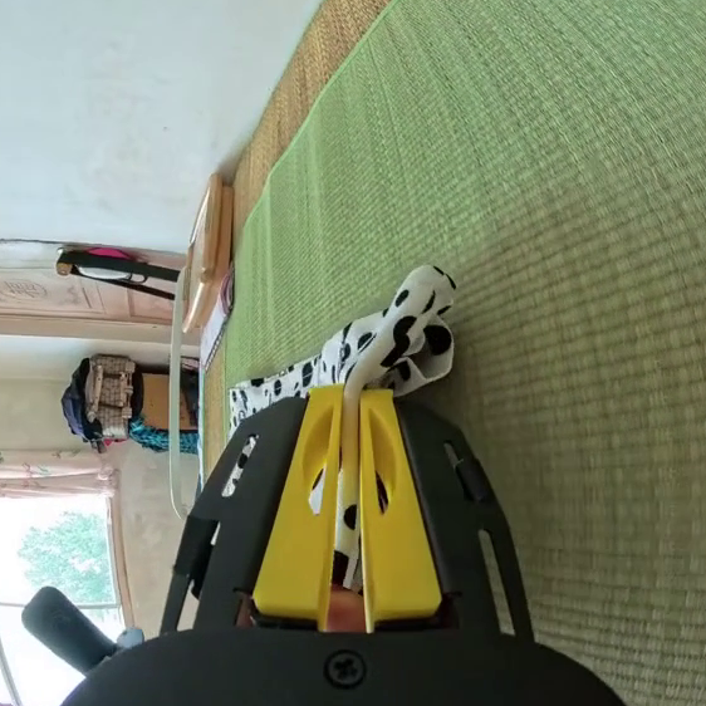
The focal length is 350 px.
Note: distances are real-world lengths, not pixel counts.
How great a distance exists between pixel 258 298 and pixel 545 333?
0.51 m

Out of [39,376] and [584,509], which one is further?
[39,376]

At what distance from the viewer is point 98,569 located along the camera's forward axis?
87.39 inches

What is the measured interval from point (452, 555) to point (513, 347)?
140mm

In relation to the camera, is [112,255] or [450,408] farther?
[112,255]

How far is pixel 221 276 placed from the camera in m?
0.78

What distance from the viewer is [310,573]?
0.06m

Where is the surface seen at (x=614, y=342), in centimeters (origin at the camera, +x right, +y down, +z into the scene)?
(11.5, -0.8, 13.1)

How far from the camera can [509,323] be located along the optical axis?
182mm

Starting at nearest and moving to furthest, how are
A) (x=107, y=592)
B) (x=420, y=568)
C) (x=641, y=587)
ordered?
(x=420, y=568) < (x=641, y=587) < (x=107, y=592)

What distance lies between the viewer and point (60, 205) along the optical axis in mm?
821

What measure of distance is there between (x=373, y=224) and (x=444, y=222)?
0.09 m

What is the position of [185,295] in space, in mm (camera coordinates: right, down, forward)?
(-536, -194, 1061)

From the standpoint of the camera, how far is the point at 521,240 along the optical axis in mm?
179

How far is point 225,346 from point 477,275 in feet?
2.29

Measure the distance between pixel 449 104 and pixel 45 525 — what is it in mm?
3651

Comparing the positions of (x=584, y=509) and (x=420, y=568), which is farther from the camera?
(x=584, y=509)

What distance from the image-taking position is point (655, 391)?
0.370ft

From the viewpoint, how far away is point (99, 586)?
7.150ft

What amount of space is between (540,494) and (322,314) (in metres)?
0.28

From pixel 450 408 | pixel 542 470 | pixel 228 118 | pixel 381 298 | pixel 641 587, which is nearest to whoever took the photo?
pixel 641 587

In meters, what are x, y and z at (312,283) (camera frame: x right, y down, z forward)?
(-0.048, -0.083, 0.414)

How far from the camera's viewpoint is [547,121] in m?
0.16
